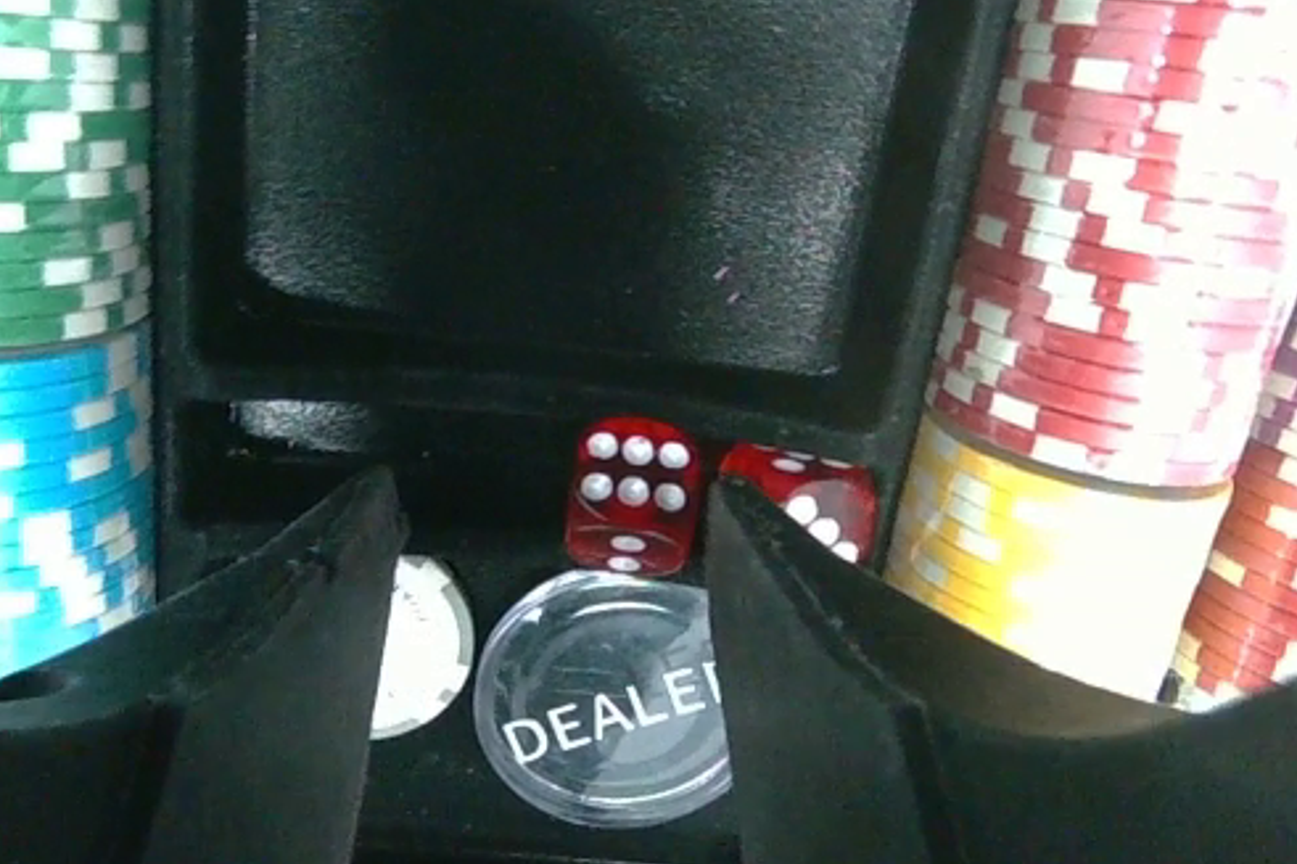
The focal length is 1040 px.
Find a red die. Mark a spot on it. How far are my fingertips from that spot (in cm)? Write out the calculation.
Where the fingertips would meet: at (548, 497), depth ≈ 14.9 cm
Red die: at (637, 492), depth ≈ 14.3 cm
Forward = object depth - fingertip depth = 14.3 - 14.9 = -0.6 cm
Right of the fingertips ≈ 1.2 cm
Down from the fingertips ≈ -0.1 cm
Distance = √(forward² + right² + down²) = √((-0.6)² + 1.2² + (-0.1)²) = 1.3 cm
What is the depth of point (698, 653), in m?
0.169
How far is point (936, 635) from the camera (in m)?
0.087
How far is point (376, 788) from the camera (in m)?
0.184
